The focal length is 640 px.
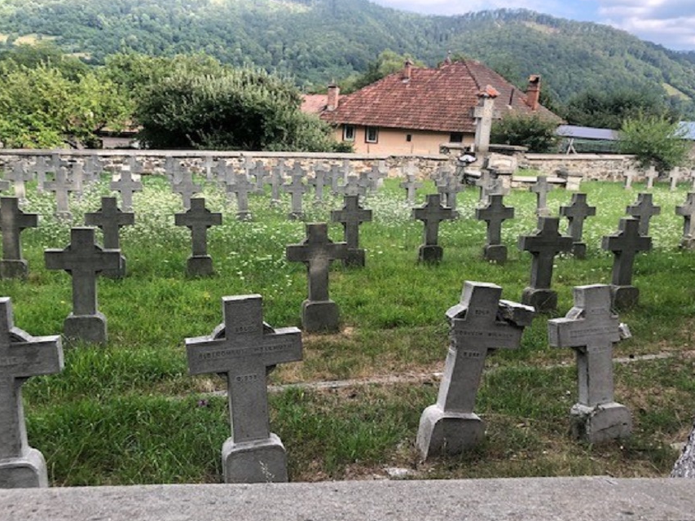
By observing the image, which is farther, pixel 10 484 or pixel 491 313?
pixel 491 313

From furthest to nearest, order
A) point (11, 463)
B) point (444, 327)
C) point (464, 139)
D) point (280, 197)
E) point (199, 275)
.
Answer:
point (464, 139)
point (280, 197)
point (199, 275)
point (444, 327)
point (11, 463)

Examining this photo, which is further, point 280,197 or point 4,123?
point 4,123

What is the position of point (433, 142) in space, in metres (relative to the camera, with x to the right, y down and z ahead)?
(4.96, -6.81, 36.92)

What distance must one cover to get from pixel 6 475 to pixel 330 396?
2.10 meters

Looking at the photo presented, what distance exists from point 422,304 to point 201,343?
11.8ft

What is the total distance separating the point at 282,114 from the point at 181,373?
19088mm

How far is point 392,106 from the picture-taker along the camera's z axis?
38851 mm

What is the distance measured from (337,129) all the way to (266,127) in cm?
1787

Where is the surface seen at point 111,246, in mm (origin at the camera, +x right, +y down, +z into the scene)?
(-2830, -171, 7721)

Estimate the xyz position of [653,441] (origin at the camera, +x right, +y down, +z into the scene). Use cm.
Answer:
(193, 115, 405)

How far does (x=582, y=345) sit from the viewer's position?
3993 mm

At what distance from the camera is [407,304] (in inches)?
264

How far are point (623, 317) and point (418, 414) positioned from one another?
3328 mm

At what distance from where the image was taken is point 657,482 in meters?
1.89

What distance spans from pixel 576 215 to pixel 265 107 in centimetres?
1513

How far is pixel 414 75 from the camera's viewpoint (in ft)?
134

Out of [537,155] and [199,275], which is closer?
[199,275]

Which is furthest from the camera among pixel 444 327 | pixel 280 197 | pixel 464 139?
pixel 464 139

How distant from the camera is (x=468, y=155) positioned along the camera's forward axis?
2161 cm

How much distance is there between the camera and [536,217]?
44.2 feet

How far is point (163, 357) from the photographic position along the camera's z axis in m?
4.91

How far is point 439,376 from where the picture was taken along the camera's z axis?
5.00m
